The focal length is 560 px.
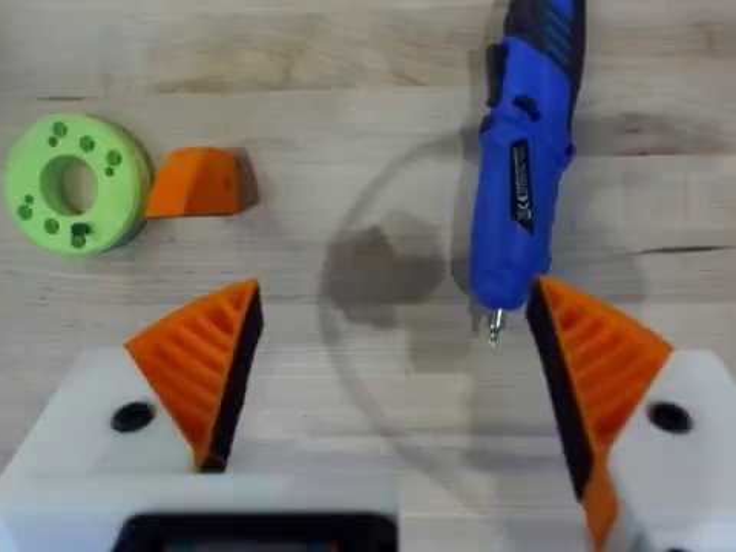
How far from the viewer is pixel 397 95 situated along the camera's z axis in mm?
350

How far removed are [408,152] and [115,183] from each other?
0.602 ft

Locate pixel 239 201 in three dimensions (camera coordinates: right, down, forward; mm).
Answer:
(-83, -49, 368)

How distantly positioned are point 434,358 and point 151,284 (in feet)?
0.642

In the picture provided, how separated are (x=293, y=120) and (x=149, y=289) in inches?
5.85

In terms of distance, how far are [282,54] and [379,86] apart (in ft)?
0.212

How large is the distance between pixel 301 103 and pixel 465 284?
0.156 metres

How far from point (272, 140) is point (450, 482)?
0.255 metres

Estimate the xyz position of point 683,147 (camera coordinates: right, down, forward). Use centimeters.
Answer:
(19.3, -7.9, 33.6)

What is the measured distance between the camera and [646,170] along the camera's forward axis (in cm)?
34.0

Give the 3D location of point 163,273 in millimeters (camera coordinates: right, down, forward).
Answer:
(-136, -2, 380)

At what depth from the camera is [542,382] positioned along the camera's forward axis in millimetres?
362

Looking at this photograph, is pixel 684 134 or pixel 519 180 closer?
pixel 519 180

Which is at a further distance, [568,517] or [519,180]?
[568,517]

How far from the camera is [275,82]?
1.171 feet

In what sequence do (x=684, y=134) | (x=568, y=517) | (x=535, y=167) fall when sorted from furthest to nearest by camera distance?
(x=568, y=517) → (x=684, y=134) → (x=535, y=167)

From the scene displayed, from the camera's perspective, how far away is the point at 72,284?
0.387 m

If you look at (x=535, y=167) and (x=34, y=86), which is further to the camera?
(x=34, y=86)

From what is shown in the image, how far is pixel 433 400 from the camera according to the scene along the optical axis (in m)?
0.371

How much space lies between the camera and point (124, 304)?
385 millimetres

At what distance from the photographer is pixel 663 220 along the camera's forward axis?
0.342m

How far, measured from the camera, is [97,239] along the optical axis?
14.14 inches

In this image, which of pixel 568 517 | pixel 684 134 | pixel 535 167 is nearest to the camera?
pixel 535 167
